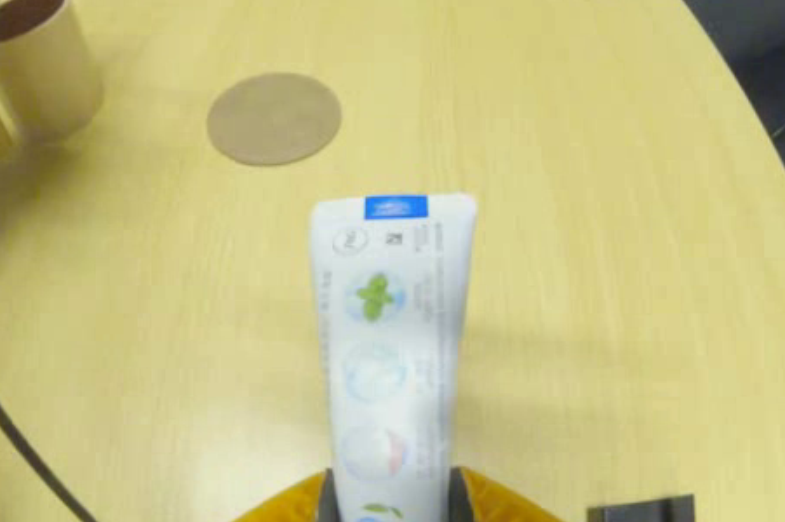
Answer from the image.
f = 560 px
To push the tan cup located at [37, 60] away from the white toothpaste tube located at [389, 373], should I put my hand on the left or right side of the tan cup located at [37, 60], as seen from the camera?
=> Right
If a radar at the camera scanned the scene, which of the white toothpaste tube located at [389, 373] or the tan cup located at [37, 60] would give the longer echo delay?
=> The tan cup
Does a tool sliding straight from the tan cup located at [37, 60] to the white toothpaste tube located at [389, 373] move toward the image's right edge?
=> Yes
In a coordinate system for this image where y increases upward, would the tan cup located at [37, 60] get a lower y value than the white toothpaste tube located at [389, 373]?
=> No
